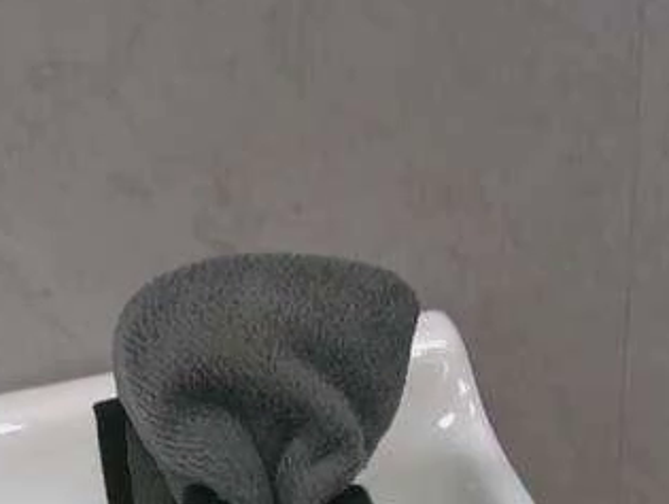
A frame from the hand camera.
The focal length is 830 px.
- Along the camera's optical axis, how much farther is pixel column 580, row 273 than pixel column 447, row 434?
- Approx. 49 mm
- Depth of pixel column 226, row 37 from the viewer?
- Approx. 264 mm
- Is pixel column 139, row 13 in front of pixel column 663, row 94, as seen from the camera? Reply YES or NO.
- YES
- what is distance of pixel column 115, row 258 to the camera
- Approx. 282 mm
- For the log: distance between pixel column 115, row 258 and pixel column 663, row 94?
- Approx. 199 mm
